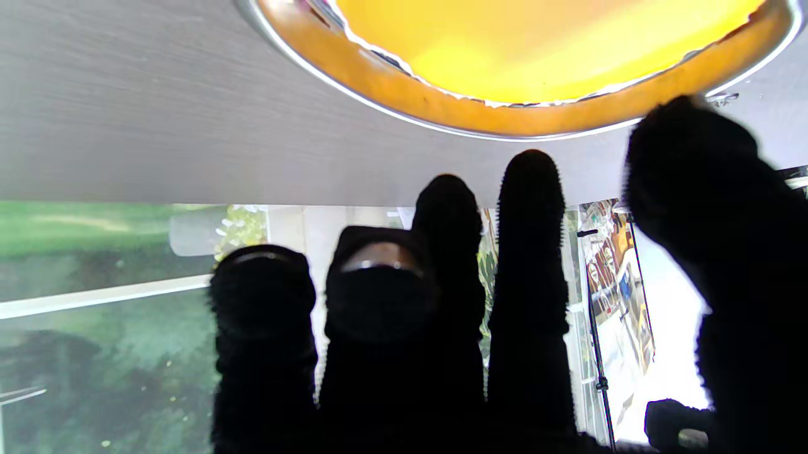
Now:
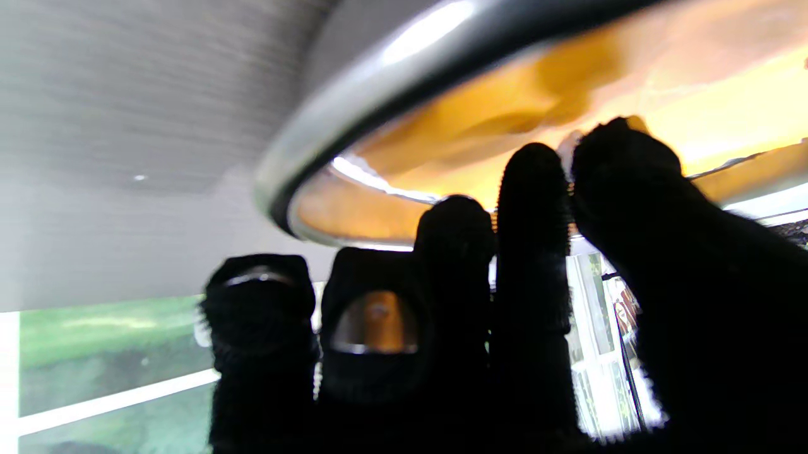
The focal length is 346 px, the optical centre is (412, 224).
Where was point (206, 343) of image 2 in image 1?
[182, 252]
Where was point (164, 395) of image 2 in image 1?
[141, 297]
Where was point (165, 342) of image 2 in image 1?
[140, 247]
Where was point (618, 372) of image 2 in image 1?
[583, 322]
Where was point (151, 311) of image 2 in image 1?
[125, 215]
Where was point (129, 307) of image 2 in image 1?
[102, 209]
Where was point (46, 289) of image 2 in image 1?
[11, 162]
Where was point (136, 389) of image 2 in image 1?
[112, 288]
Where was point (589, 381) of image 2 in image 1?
hidden
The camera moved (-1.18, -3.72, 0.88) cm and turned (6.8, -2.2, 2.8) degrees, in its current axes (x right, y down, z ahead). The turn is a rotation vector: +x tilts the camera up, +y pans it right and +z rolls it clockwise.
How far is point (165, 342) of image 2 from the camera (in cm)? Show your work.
In image 1: (140, 247)
Lens distortion: small
Corrected for the turn = (140, 247) rotated by (-6.8, 2.2, -2.8) degrees = (159, 300)
Parallax in y = 300 - 342 = -42 px
Pixels from centre = 300 - 224 = 76 px
Depth = (focal length * move down - pixels from centre * move ahead) / parallax = (346 * (-3.72) - 76 * 0.88) / (-42) = (-1287.12 - 66.88) / (-42) = -1354 / (-42) = 32.2 cm
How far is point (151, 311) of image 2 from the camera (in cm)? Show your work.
In image 1: (125, 215)
Lens distortion: small
Corrected for the turn = (125, 215) rotated by (-6.8, 2.2, -2.8) degrees = (146, 269)
Parallax in y = 269 - 311 = -42 px
Pixels from centre = 269 - 224 = 45 px
Depth = (focal length * move down - pixels from centre * move ahead) / parallax = (346 * (-3.72) - 45 * 0.88) / (-42) = (-1287.12 - 39.6) / (-42) = -1326.72 / (-42) = 31.6 cm
